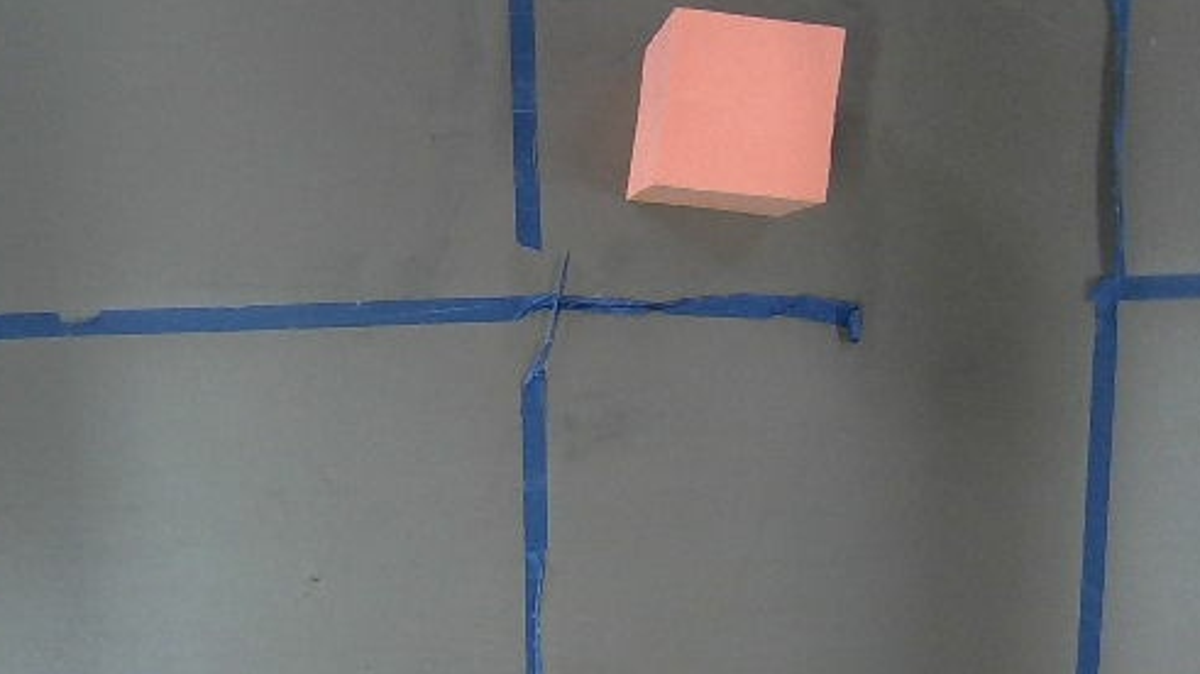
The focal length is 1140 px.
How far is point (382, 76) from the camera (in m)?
0.442
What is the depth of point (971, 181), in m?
0.454
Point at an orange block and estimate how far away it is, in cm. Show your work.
Pixel: (736, 103)
Endpoints: (640, 102), (831, 125)
Size in pixels = √((831 - 640)² + (125 - 102)²) = 192 px
True size ≈ 7.0 cm
Distance = focal length × true size / size in pixels = 1140 × 7.0 / 192 = 41.6 cm
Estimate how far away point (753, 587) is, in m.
0.478
